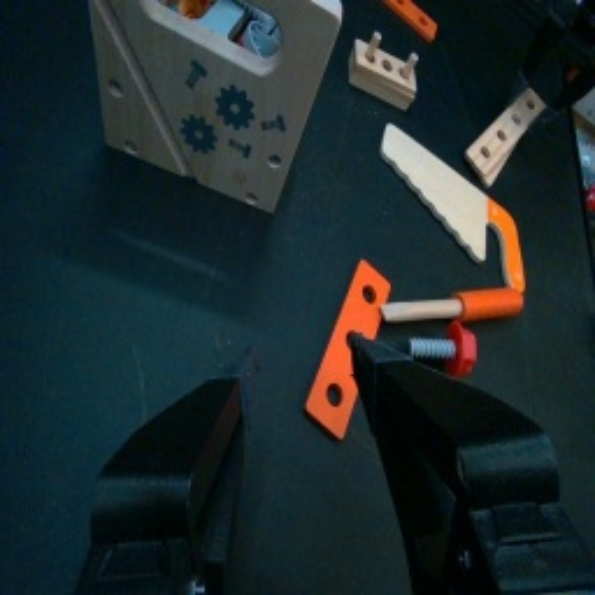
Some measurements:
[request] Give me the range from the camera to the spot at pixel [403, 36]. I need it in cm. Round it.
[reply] 42 cm or so.
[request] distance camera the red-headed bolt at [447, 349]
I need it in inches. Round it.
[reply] The red-headed bolt at [447, 349] sits about 11 in away.
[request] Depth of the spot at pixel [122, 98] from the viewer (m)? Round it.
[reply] It's 0.23 m away.
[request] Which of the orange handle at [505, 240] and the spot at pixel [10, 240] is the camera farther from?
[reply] The orange handle at [505, 240].
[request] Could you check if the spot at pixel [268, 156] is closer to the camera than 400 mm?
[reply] Yes.
